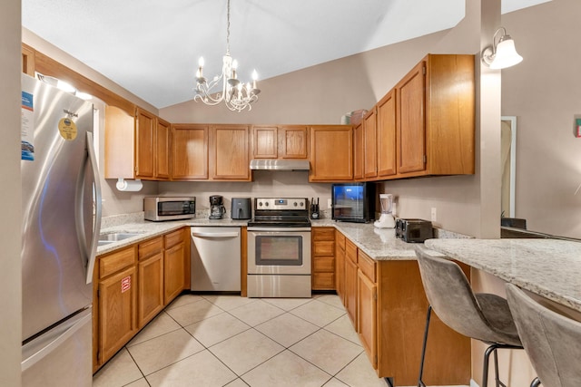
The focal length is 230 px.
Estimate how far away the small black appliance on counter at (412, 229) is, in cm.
180.7
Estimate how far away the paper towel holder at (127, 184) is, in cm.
265.8
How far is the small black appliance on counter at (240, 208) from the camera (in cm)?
317.0
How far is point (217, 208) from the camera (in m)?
3.230
